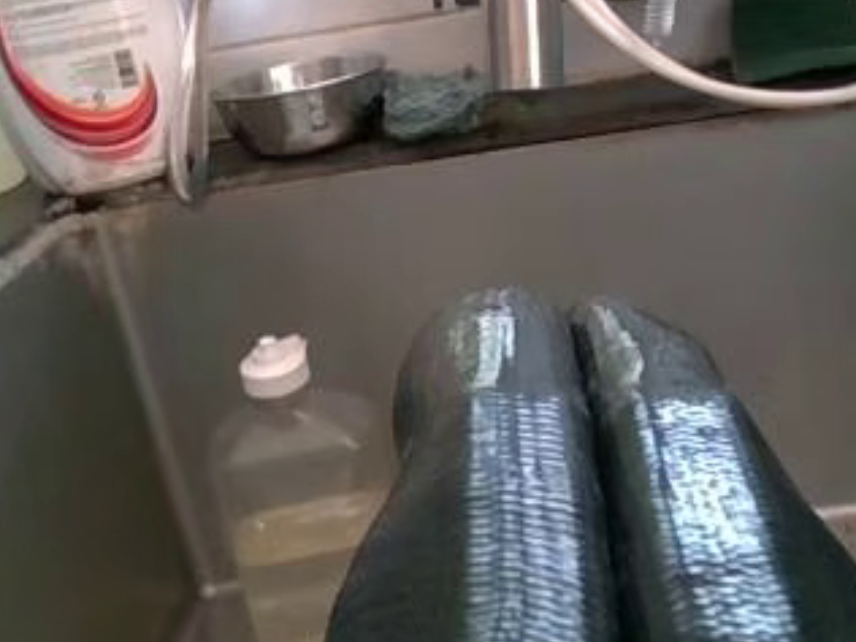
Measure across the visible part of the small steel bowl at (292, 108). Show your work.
True size: about 7.4 cm
Opposite edges: (225, 122), (381, 91)
Size in pixels = sqrt((381 - 225)^2 + (122 - 91)^2) = 159 px
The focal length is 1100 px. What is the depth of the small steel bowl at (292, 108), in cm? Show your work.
Depth = focal length * true size / size in pixels = 1100 * 7.4 / 159 = 51.2 cm
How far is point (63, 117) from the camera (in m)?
0.495
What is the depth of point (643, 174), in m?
0.495
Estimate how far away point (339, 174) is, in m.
0.499
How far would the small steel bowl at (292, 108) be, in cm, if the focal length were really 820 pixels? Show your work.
Depth = focal length * true size / size in pixels = 820 * 7.4 / 159 = 38.2 cm
